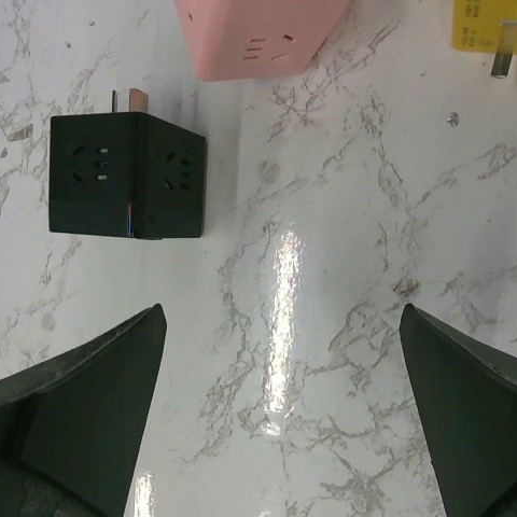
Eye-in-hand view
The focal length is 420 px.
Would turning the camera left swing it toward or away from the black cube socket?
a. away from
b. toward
b
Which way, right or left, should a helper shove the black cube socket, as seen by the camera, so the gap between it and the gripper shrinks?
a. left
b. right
b
